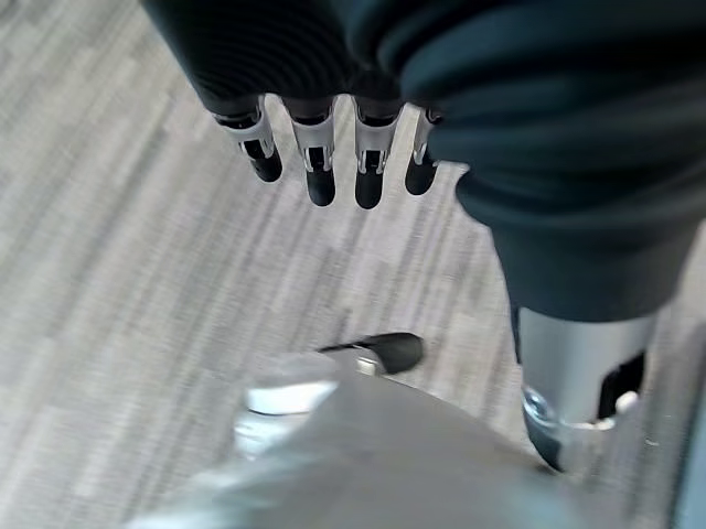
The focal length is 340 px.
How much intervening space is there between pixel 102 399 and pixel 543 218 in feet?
2.18

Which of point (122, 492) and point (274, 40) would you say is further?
point (122, 492)

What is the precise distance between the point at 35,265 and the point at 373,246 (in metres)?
0.57

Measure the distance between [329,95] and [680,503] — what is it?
2.367 ft

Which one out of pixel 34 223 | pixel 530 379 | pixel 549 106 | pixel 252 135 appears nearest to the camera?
pixel 549 106

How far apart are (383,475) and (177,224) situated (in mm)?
592

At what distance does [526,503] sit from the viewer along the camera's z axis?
108 millimetres

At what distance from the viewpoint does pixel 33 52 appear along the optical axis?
0.69 meters

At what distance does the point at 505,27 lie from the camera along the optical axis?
4.1 centimetres

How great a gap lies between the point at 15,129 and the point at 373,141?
0.85m

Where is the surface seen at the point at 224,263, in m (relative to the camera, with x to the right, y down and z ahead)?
(-0.226, -0.033, 0.579)

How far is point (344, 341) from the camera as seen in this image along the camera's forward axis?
54.7 cm

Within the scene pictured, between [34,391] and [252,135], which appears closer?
[252,135]

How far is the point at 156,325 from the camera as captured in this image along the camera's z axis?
21.90 inches

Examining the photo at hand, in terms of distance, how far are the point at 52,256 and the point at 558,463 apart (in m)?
0.76

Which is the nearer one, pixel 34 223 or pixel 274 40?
pixel 274 40

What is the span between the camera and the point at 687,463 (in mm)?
504

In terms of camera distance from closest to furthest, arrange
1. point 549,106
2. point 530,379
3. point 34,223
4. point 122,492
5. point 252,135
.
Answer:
point 549,106, point 530,379, point 252,135, point 122,492, point 34,223

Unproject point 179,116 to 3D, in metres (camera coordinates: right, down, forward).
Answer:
(-0.335, -0.311, 0.645)

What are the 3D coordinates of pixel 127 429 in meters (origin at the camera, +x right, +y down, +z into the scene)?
(-0.349, 0.219, 0.522)

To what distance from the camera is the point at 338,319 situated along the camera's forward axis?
55.4 centimetres

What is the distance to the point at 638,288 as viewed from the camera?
57 mm

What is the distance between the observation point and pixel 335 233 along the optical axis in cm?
58.8
